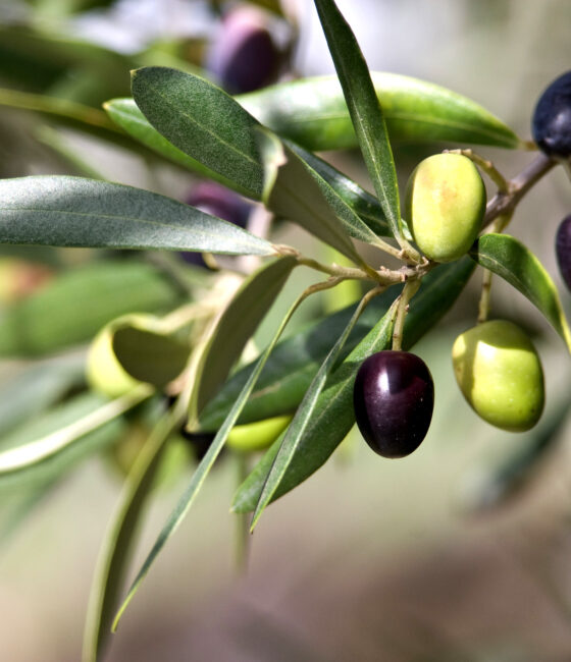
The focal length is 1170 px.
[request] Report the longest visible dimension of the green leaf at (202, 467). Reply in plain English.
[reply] I'd put the green leaf at (202, 467) at 68 millimeters.
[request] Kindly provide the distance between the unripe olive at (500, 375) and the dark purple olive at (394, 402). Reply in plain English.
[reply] I'd say 30 millimeters.
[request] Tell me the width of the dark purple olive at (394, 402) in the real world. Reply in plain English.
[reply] About 14 millimeters across.
